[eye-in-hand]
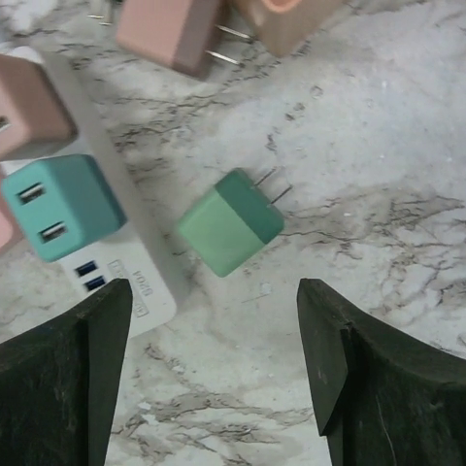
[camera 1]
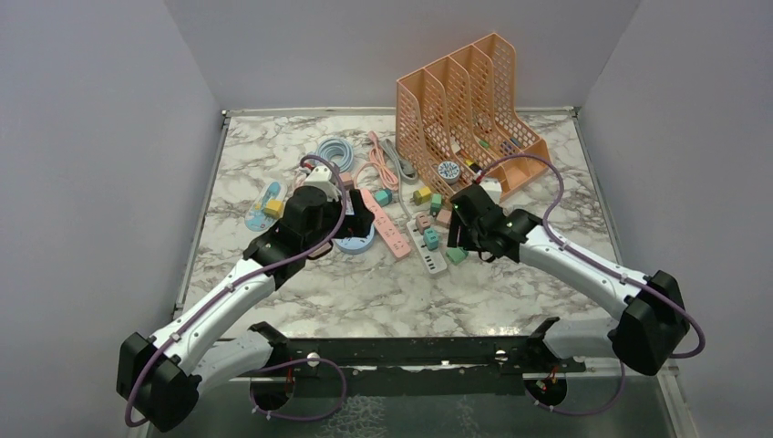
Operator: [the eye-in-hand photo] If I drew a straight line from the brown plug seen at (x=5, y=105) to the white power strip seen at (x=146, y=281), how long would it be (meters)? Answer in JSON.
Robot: {"result_m": 0.106}
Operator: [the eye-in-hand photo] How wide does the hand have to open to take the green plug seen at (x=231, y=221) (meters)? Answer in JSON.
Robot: {"result_m": 0.046}
